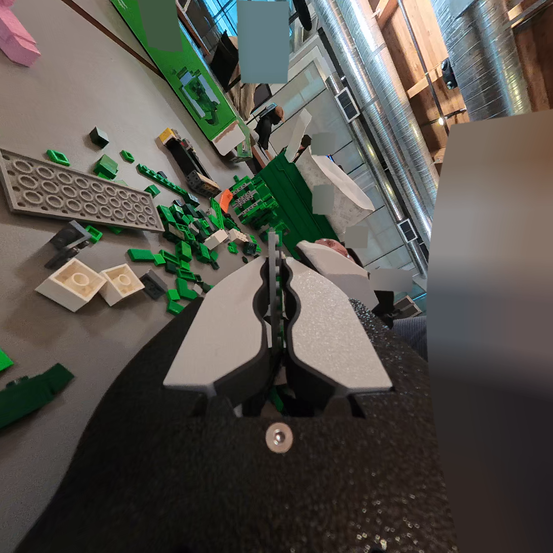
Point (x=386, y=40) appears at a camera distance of 415.8 cm.
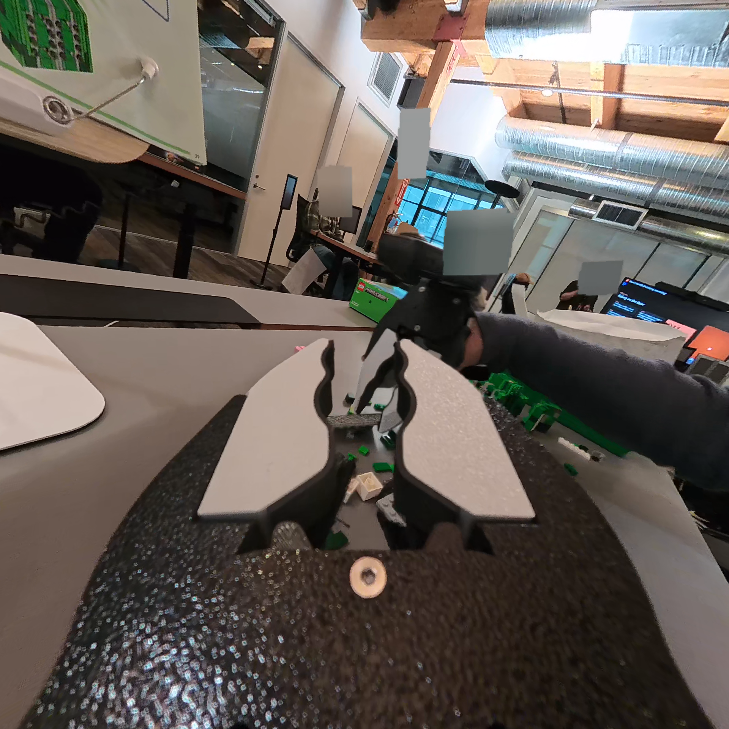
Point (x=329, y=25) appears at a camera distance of 336.6 cm.
